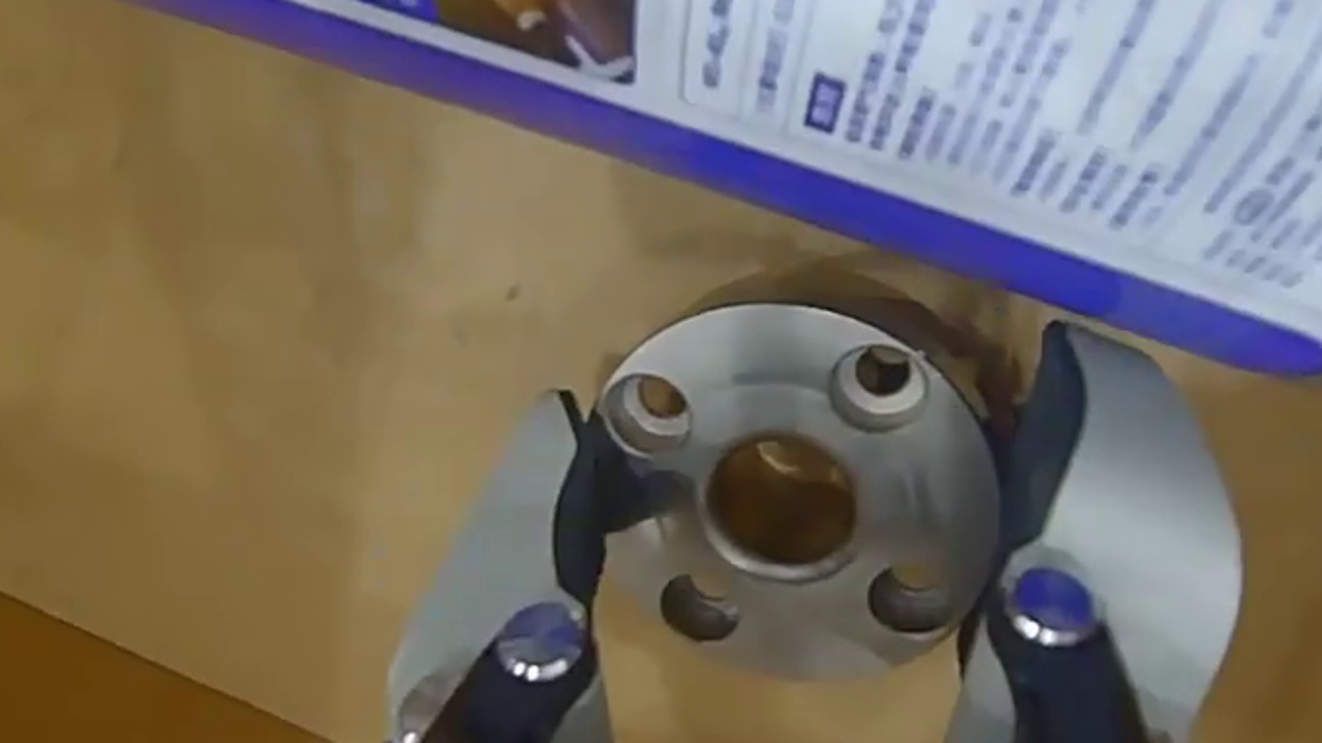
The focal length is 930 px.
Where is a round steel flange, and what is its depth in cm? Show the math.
Pixel: (794, 512)
Edge pixels: (660, 495), (996, 480)
Size in the image = √((996 - 660)² + (495 - 480)²) = 336 px
Physical size ≈ 3.8 cm
Distance from the camera = focal length · physical size / size in the image = 930 · 3.8 / 336 = 10.5 cm
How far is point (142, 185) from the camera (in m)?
0.14
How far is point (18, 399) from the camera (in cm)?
16.7
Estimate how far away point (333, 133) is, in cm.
13.5
